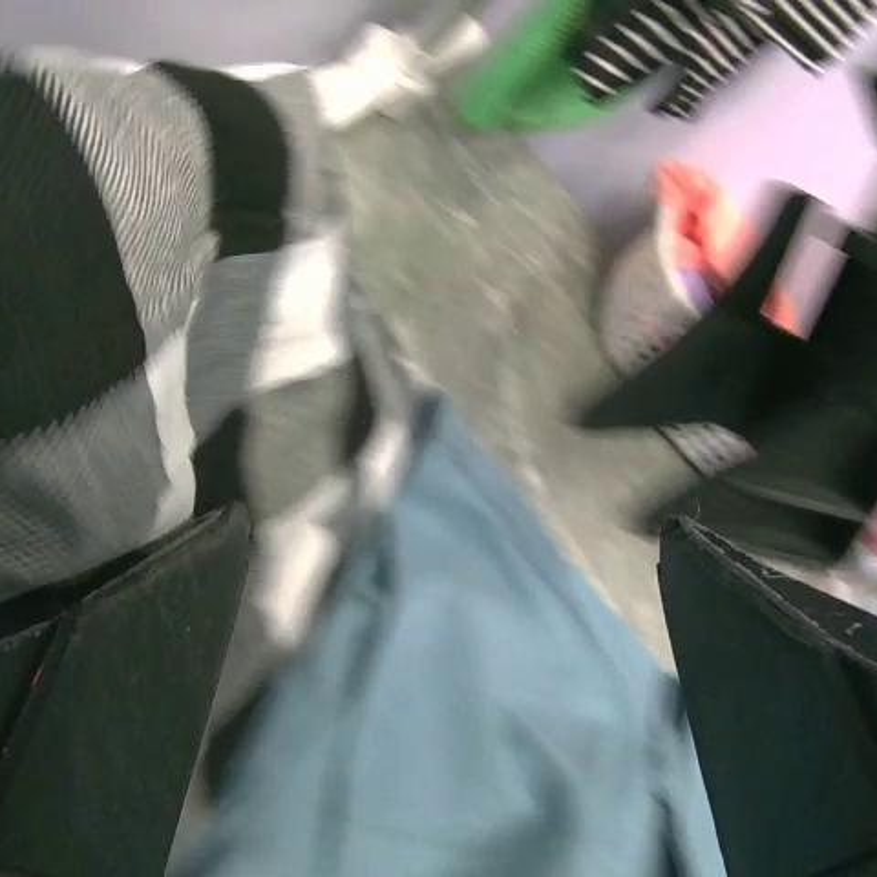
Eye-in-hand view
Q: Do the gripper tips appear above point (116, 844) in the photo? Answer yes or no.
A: Yes
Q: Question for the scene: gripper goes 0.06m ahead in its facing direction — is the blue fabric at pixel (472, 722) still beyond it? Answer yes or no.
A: No
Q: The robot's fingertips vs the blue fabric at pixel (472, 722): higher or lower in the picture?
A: Higher
